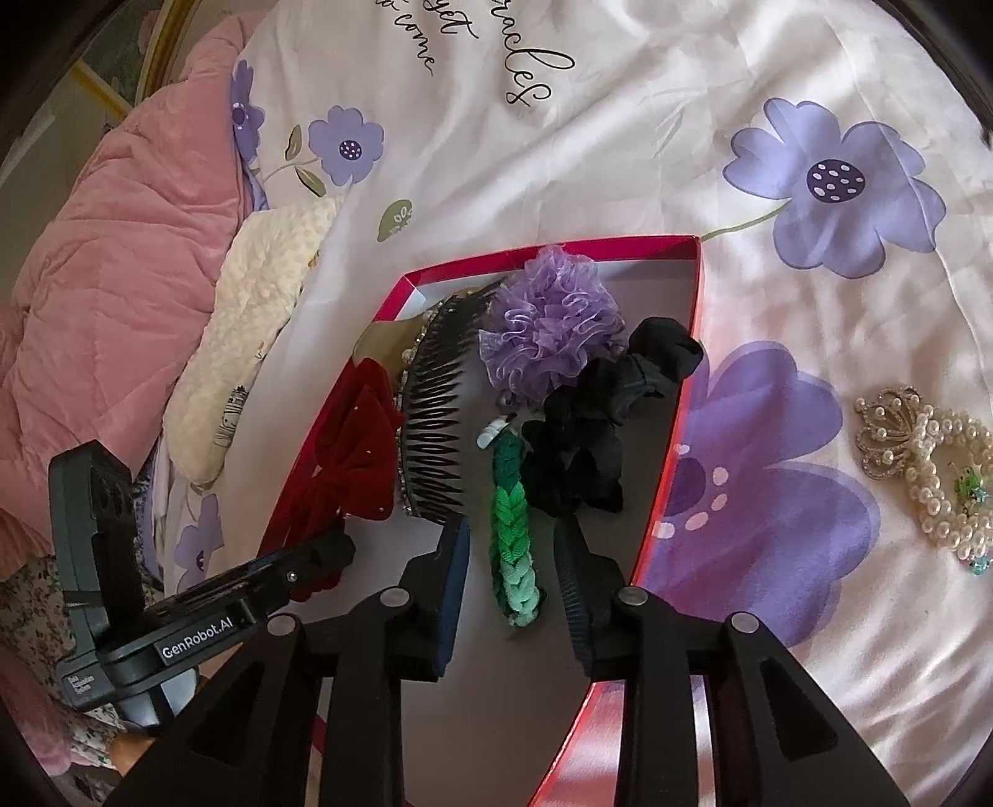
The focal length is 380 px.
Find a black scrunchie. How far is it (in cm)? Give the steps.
Location: (570, 466)
Edge pixels: (548, 513), (652, 317)
Apparent size = sqrt((652 - 548)^2 + (513 - 317)^2) = 222 px
Physical size ≈ 8.1 cm
Distance = focal length * physical size / apparent size = 380 * 8.1 / 222 = 13.9 cm
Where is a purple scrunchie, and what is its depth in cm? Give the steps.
Location: (553, 318)
Edge pixels: (485, 365), (601, 285)
Apparent size = sqrt((601 - 485)^2 + (365 - 285)^2) = 141 px
Physical size ≈ 6.5 cm
Distance = focal length * physical size / apparent size = 380 * 6.5 / 141 = 17.5 cm
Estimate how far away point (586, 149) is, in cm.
22.4
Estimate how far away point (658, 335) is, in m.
0.119
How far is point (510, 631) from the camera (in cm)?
13.4
